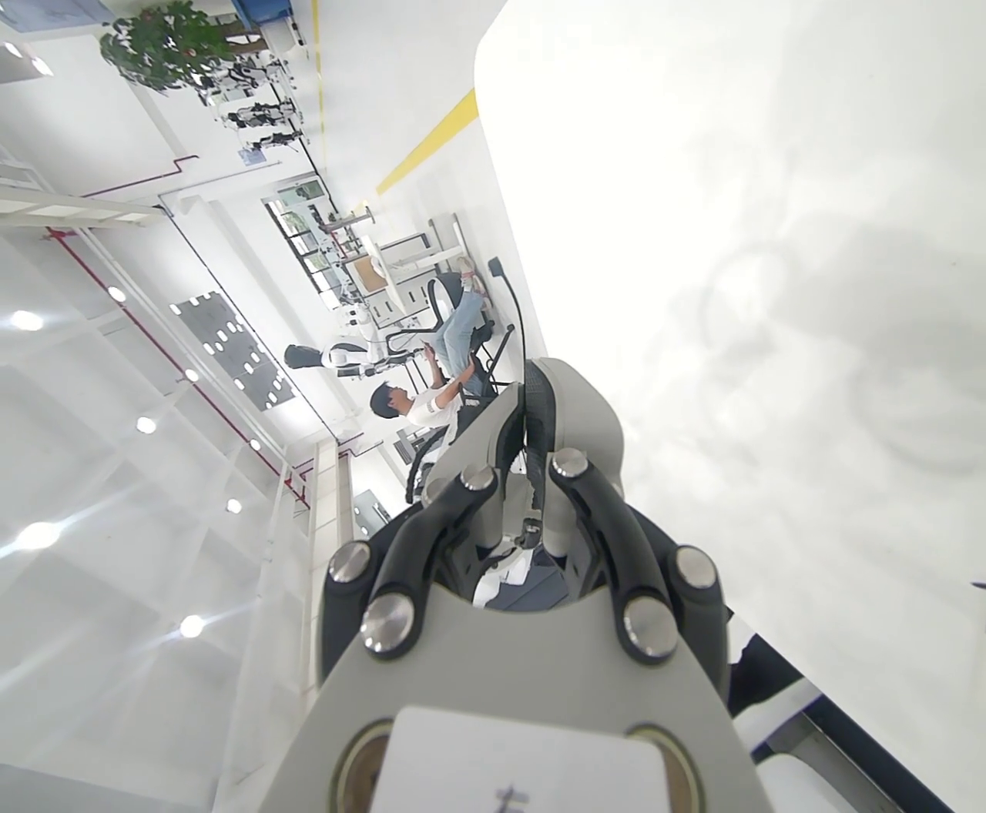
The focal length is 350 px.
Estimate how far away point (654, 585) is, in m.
0.063
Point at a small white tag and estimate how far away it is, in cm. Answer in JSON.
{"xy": [447, 761], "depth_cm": 4.4}
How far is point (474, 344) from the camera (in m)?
2.617
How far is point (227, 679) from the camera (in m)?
3.555
